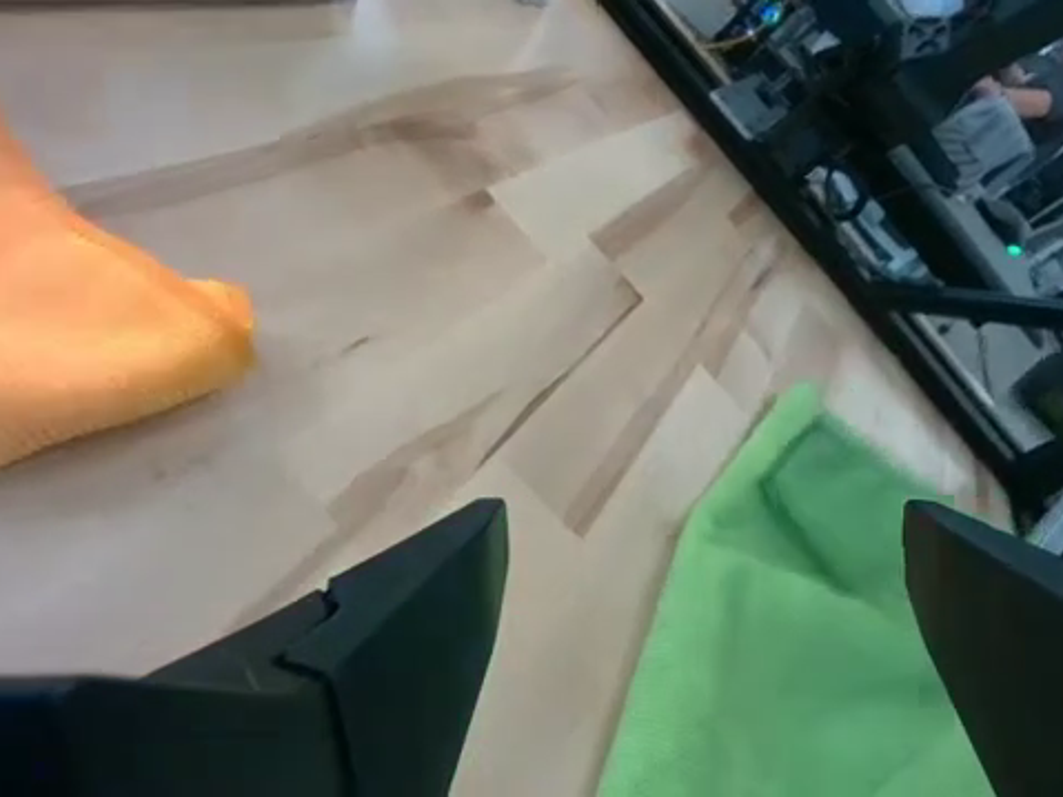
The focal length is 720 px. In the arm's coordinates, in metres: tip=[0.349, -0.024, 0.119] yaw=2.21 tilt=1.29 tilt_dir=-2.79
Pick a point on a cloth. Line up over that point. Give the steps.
Cloth: pixel (784, 704)
Going straight down, the gripper lands at: (335, 742)
Gap right in the image ≈ 0.167 m
Gap up in the image ≈ 0.059 m
Image right, in the arm's axes = (cos(yaw), sin(yaw)) = (cos(2.21), sin(2.21)) = (-0.597, 0.803)
Image up, in the arm's axes = (-sin(yaw), cos(yaw)) = (-0.803, -0.597)
Move = gap right · image right + gap up · image up = 0.167 · (-0.597, 0.803) + 0.059 · (-0.803, -0.597) = (-0.147, 0.099) m
New position = tip + move = (0.349, -0.024) + (-0.147, 0.099) = (0.202, 0.075) m
Length of the move = √((-0.147)² + 0.099²) = 0.177 m
Lined up to begin with (within 0.02 m)? 0.177 ≥ 0.02, so no
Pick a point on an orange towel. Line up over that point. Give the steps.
Orange towel: pixel (81, 340)
Going straight down, the gripper lands at: (335, 742)
Gap right in the image ≈ -0.088 m
Gap up in the image ≈ 0.051 m
Image right, in the arm's axes = (cos(yaw), sin(yaw)) = (cos(2.21), sin(2.21)) = (-0.597, 0.803)
Image up, in the arm's axes = (-sin(yaw), cos(yaw)) = (-0.803, -0.597)
Move = gap right · image right + gap up · image up = -0.088 · (-0.597, 0.803) + 0.051 · (-0.803, -0.597) = (0.012, -0.101) m
New position = tip + move = (0.349, -0.024) + (0.012, -0.101) = (0.361, -0.125) m
Length of the move = √(0.012² + (-0.101)²) = 0.102 m
Lined up to begin with (within 0.02 m)? 0.102 ≥ 0.02, so no
